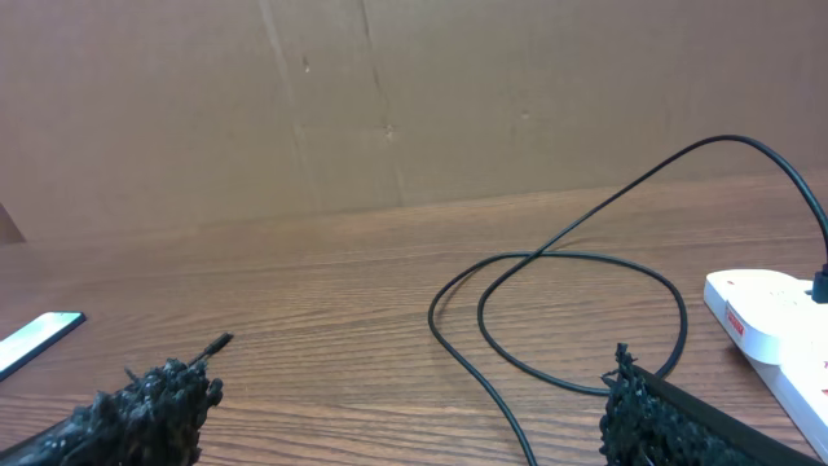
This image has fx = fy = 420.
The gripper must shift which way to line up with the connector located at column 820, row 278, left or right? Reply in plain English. Measured against the claw, the connector located at column 820, row 278 lies right.
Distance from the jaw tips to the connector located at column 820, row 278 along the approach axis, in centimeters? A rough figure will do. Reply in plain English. Along where the gripper points, the separation between its tips and the connector located at column 820, row 278 is 15 cm.
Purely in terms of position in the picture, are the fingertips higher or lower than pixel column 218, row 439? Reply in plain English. The fingertips are higher in the picture.
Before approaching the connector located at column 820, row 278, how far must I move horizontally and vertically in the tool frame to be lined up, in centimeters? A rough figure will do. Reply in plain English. To line the gripper up with the connector located at column 820, row 278 in its own frame, it should move 25 cm right and 6 cm down.
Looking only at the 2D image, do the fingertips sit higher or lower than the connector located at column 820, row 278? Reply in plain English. The fingertips are lower in the 2D image.
